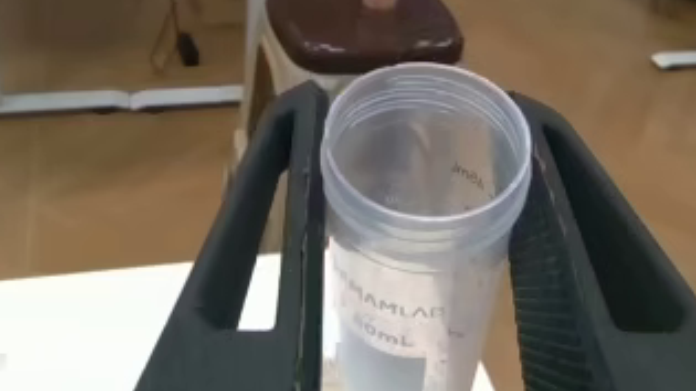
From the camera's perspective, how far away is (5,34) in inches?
71.74

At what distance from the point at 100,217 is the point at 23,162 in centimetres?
23.9

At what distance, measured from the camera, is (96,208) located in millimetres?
1391

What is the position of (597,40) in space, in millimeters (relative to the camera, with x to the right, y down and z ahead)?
(760, -470, 2141)

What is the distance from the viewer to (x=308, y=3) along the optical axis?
44.15 inches

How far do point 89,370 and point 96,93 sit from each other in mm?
1419

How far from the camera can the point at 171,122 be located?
1.62 metres

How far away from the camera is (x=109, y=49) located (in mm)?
1826

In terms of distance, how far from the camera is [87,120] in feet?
5.21

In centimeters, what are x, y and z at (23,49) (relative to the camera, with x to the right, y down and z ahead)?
(-81.4, -36.6, 178.1)

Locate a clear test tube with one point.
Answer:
(407,250)

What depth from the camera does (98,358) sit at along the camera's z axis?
1.061ft

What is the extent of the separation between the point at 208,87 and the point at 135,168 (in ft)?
1.14

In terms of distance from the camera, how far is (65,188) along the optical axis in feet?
4.66
